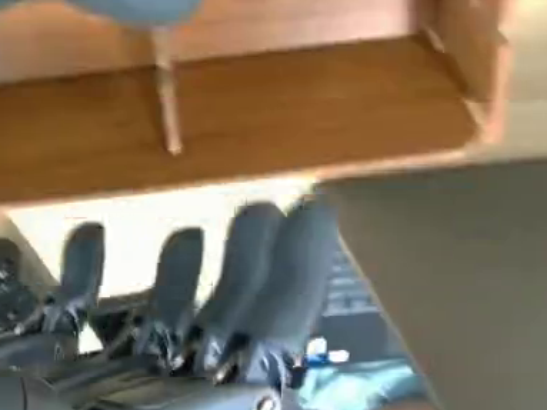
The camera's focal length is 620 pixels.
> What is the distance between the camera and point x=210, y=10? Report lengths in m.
0.227 m
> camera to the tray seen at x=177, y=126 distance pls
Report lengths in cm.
20.2 cm
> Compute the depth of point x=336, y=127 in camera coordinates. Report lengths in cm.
21.5 cm
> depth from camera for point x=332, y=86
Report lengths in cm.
22.9 cm
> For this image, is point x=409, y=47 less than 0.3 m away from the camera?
yes
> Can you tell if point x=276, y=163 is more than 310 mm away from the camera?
no
